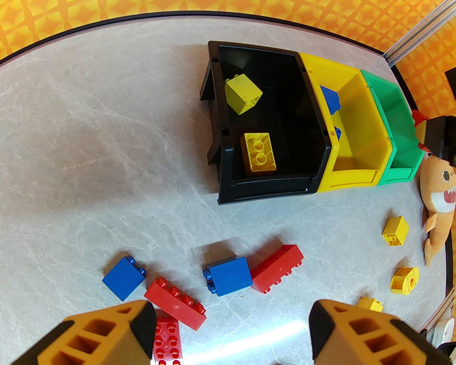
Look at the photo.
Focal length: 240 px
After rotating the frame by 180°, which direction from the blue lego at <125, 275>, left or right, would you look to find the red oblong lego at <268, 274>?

Left

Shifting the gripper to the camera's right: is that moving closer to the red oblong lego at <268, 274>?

Yes

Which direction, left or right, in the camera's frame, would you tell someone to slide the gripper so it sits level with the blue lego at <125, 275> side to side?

Left

